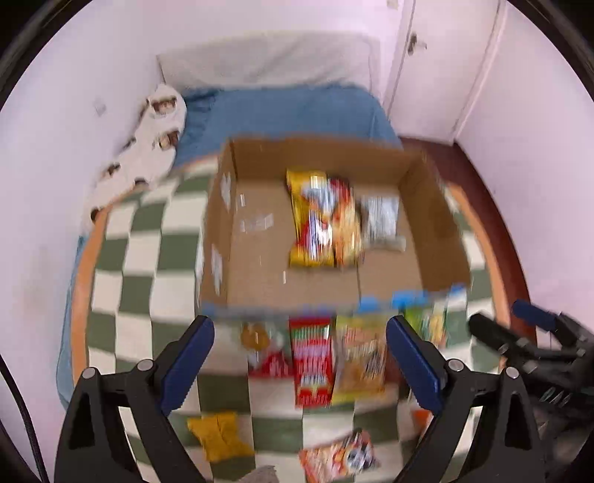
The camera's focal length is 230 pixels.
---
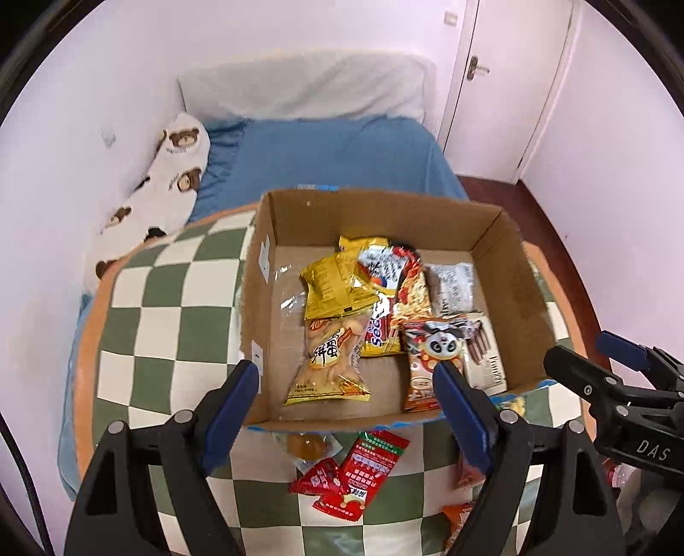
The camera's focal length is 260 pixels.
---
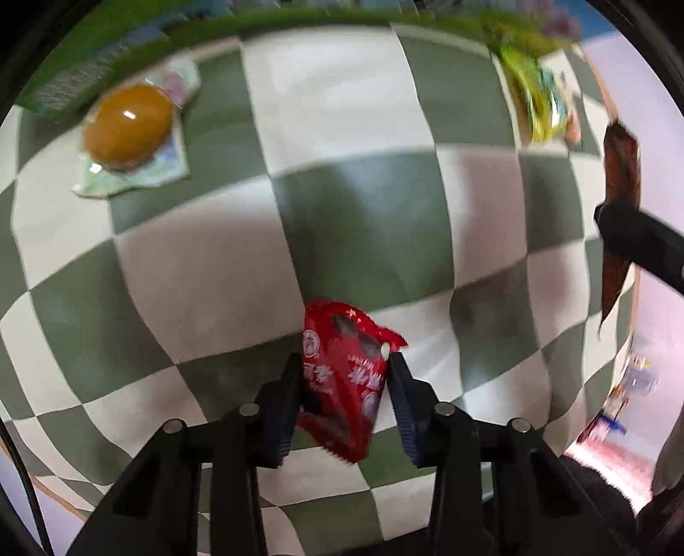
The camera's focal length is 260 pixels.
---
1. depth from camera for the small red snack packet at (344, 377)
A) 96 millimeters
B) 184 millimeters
A) 96 millimeters
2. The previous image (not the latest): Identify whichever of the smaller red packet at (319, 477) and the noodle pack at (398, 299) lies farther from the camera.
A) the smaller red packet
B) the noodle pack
B) the noodle pack
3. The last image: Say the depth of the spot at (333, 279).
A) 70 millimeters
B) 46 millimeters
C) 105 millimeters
C) 105 millimeters
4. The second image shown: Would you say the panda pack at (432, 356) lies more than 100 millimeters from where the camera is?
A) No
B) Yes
B) Yes
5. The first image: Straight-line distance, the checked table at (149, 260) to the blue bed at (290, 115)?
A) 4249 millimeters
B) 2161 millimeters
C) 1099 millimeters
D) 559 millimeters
C) 1099 millimeters
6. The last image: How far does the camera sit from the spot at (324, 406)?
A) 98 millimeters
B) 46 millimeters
A) 98 millimeters
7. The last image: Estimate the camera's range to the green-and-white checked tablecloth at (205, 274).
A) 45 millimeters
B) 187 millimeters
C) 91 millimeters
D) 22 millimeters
C) 91 millimeters
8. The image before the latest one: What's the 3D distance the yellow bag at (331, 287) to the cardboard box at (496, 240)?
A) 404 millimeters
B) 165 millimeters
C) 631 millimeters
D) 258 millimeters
D) 258 millimeters
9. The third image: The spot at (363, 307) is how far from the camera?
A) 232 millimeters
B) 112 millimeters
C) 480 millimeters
B) 112 millimeters
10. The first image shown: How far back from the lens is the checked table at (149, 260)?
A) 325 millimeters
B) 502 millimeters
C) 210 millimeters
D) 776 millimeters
A) 325 millimeters
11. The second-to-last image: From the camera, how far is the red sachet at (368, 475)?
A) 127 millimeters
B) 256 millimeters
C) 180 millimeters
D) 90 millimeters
B) 256 millimeters
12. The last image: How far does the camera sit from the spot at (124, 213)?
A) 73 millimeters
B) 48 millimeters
A) 73 millimeters
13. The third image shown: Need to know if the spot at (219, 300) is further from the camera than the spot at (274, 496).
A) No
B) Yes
A) No
